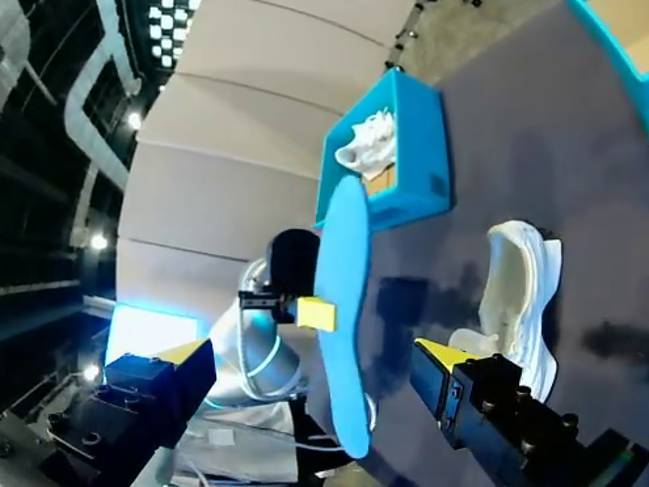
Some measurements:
point column 445, row 376 z-depth:
9 cm.
closer to camera (point column 171, row 45 vs the insole near column 341, row 262):
The insole near column 341, row 262.
which farther point column 426, row 427 or the shoe near column 519, row 295:
Point column 426, row 427.
more remote of point column 338, row 238 and point column 255, row 207:
Point column 255, row 207.
Distance (the insole near column 341, row 262, the shoe near column 519, row 295):
28 cm.
depth of point column 310, row 122:
212 cm.
point column 262, row 469 camera distance:
82 cm.
